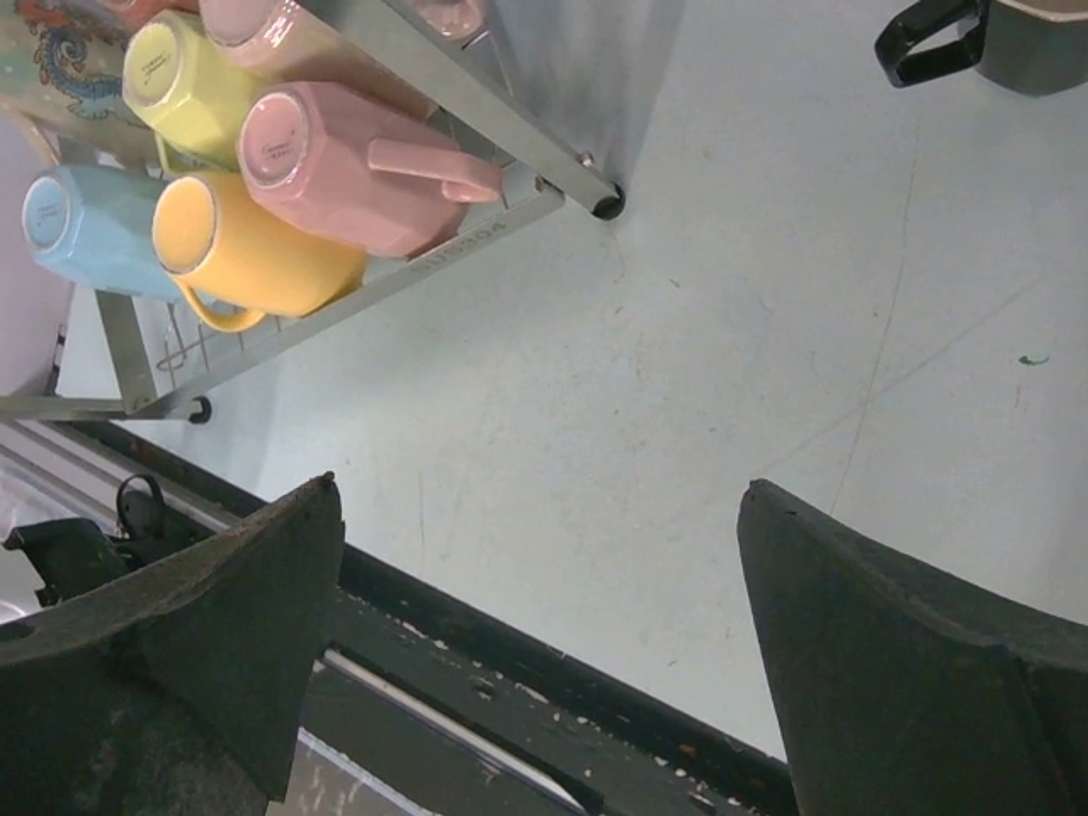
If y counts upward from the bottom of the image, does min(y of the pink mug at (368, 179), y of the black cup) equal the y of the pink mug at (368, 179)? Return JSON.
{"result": "yes"}
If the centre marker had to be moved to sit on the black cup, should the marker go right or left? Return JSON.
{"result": "right"}
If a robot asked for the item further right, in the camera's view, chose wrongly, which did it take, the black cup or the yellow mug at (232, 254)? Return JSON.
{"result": "the yellow mug"}
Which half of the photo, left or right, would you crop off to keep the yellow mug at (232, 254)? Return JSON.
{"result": "right"}
